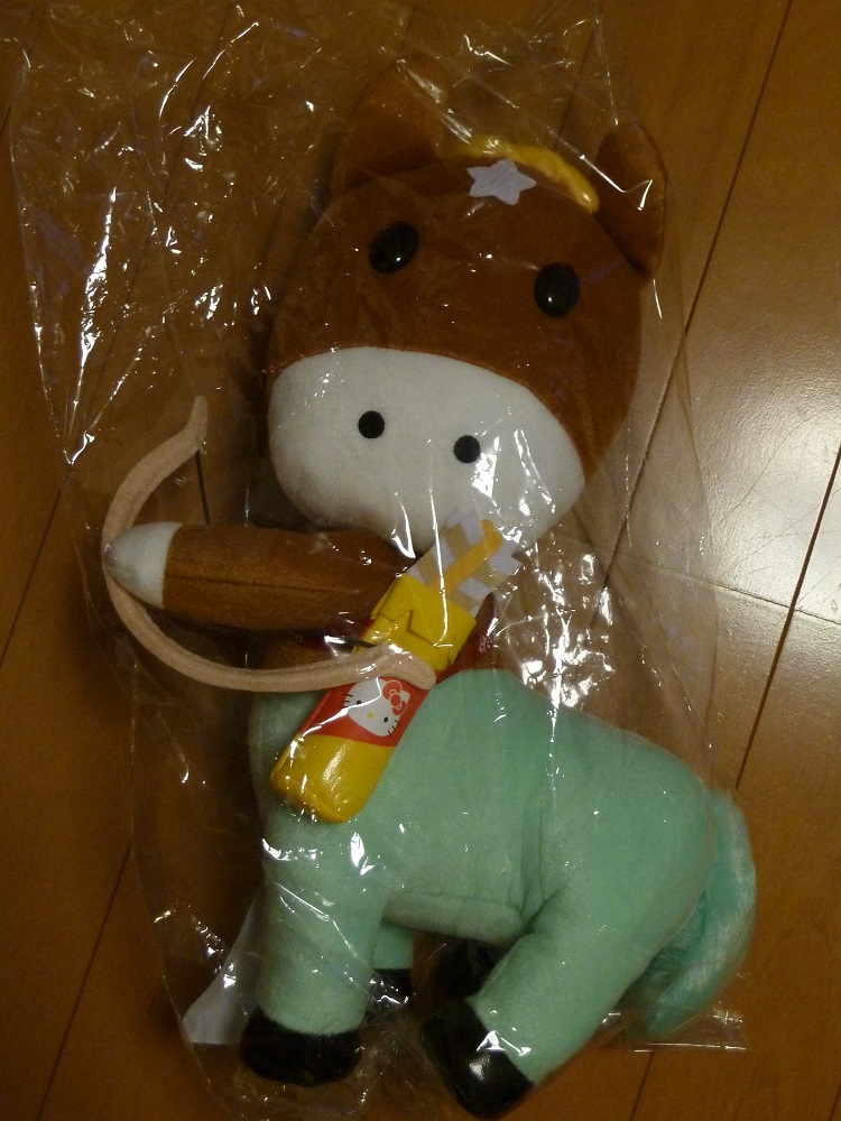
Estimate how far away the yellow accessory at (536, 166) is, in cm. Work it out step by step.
Edges: (456, 143), (599, 203)
Actual span ≈ 6.0 cm
Apparent span = √((599 - 456)² + (203 - 143)²) = 155 px
Focal length ≈ 1550 px
Depth = focal length × actual span / apparent span = 1550 × 6.0 / 155 = 60.0 cm
